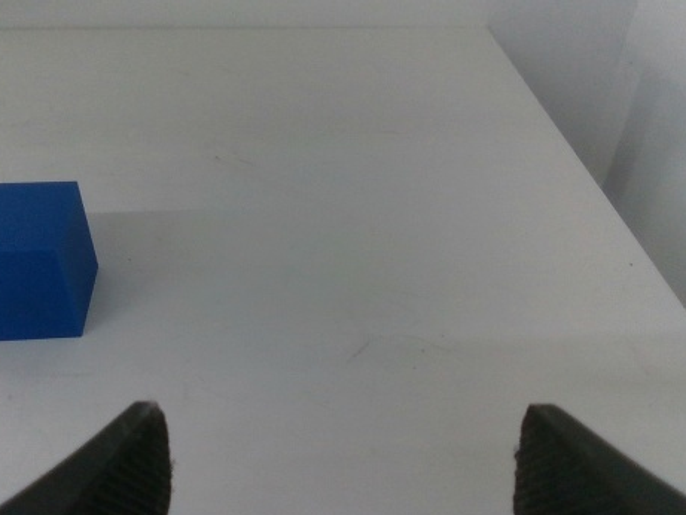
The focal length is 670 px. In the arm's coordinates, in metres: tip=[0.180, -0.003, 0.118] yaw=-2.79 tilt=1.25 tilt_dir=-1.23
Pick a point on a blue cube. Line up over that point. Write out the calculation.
Blue cube: pixel (15, 261)
Where the gripper would land: below the picture
Gap right in the picture ≈ -0.125 m
Gap up in the picture ≈ 0.142 m
Picture right, in the arm's axes = (cos(yaw), sin(yaw)) = (cos(-2.79), sin(-2.79)) = (-0.939, -0.344)
Picture up, in the arm's axes = (-sin(yaw), cos(yaw)) = (0.344, -0.939)
Move = gap right × picture right + gap up × picture up = -0.125 × (-0.939, -0.344) + 0.142 × (0.344, -0.939) = (0.166, -0.090) m
New position = tip + move = (0.180, -0.003) + (0.166, -0.090) = (0.346, -0.093) m
Length of the move = √(0.166² + (-0.090)²) = 0.189 m
Lined up before moving (within 0.02 m)? 0.189 ≥ 0.02, so no
